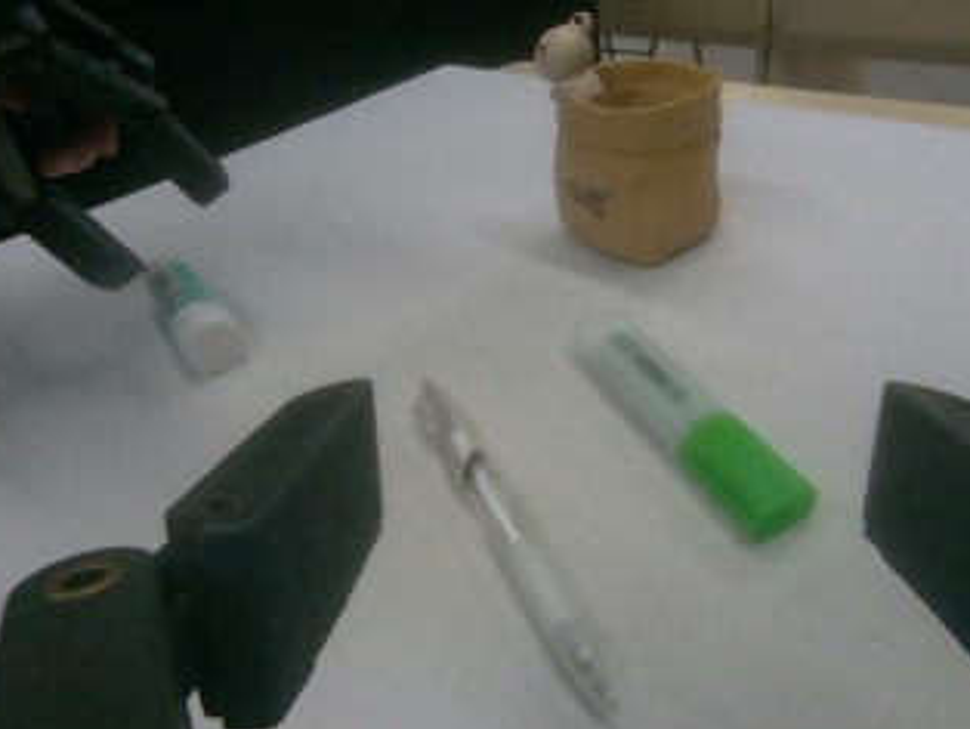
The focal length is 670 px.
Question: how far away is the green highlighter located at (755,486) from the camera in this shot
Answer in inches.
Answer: 7.7 inches.

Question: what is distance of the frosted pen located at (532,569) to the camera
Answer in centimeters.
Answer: 19.5 centimeters.

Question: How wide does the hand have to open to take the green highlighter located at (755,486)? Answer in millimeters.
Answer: 22 millimeters.

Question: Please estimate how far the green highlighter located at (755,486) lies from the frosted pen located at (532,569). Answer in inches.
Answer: 2.7 inches.

